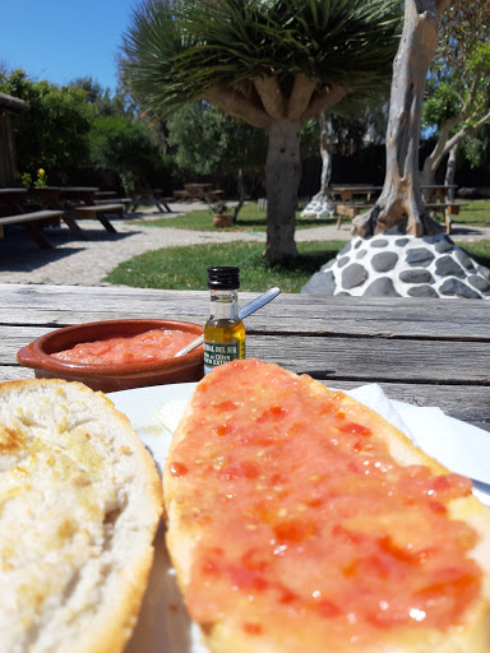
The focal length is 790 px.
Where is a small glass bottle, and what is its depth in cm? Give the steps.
Location: (223, 319)
Edge pixels: (221, 364), (225, 268)
Size in the image = sqrt((225 - 221)^2 + (364 - 268)^2) = 96 px
Real size: about 7.1 cm
Distance from the camera = focal length * real size / size in the image = 790 * 7.1 / 96 = 58.4 cm
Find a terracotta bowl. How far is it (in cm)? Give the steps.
Location: (112, 370)
Edge pixels: (17, 355), (202, 359)
Size in the image = sqrt((202 - 17)^2 + (359 - 355)^2) = 185 px
Real size: about 13.7 cm
Distance from the camera = focal length * real size / size in the image = 790 * 13.7 / 185 = 58.5 cm
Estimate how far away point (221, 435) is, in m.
0.545
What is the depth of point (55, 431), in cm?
54.7
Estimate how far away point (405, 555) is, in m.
0.493
